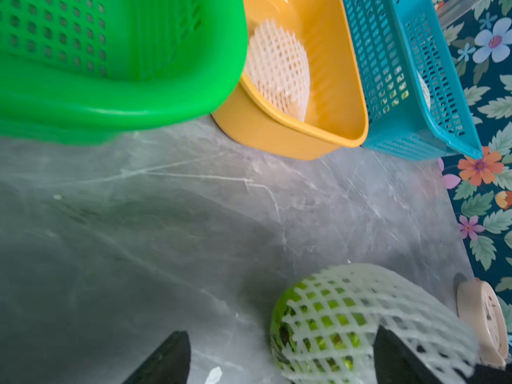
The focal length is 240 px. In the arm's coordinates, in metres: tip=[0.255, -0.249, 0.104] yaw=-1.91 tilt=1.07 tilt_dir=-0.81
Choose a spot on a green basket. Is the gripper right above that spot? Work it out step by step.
Green basket: pixel (77, 63)
Where the gripper would land: (199, 335)
Offset right in the picture ≈ -0.104 m
Offset up in the picture ≈ 0.148 m
Picture right, in the arm's axes = (cos(yaw), sin(yaw)) = (cos(-1.91), sin(-1.91)) = (-0.333, -0.943)
Picture up, in the arm's axes = (-sin(yaw), cos(yaw)) = (0.943, -0.333)
Move = offset right × picture right + offset up × picture up = -0.104 × (-0.333, -0.943) + 0.148 × (0.943, -0.333) = (0.174, 0.049) m
Target = tip + move = (0.255, -0.249) + (0.174, 0.049) = (0.429, -0.200) m
Length of the move = √(0.174² + 0.049²) = 0.181 m
Lined up (within 0.02 m)? 0.181 ≥ 0.02, so no
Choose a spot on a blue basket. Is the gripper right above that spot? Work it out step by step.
Blue basket: pixel (399, 43)
Where the gripper would land: (199, 335)
Offset right in the picture ≈ 0.153 m
Offset up in the picture ≈ 0.284 m
Picture right, in the arm's axes = (cos(yaw), sin(yaw)) = (cos(-1.91), sin(-1.91)) = (-0.333, -0.943)
Picture up, in the arm's axes = (-sin(yaw), cos(yaw)) = (0.943, -0.333)
Move = offset right × picture right + offset up × picture up = 0.153 × (-0.333, -0.943) + 0.284 × (0.943, -0.333) = (0.217, -0.239) m
Target = tip + move = (0.255, -0.249) + (0.217, -0.239) = (0.472, -0.488) m
Length of the move = √(0.217² + (-0.239)²) = 0.323 m
Lined up (within 0.02 m)? 0.323 ≥ 0.02, so no
